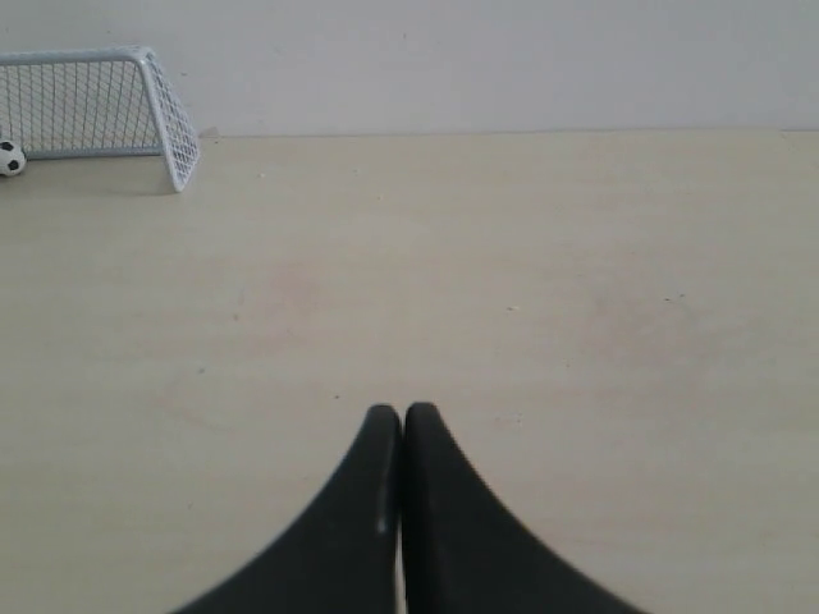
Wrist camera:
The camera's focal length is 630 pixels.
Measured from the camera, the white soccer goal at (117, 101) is 62cm away.
